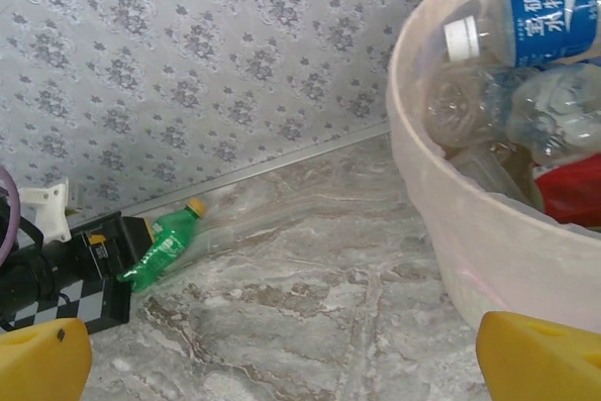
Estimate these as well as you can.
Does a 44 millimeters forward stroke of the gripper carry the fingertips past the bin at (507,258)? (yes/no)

no

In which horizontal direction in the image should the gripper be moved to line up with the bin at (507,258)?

right

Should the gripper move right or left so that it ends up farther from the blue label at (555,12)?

left

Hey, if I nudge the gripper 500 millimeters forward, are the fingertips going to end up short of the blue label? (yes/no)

no

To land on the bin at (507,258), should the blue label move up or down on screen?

down

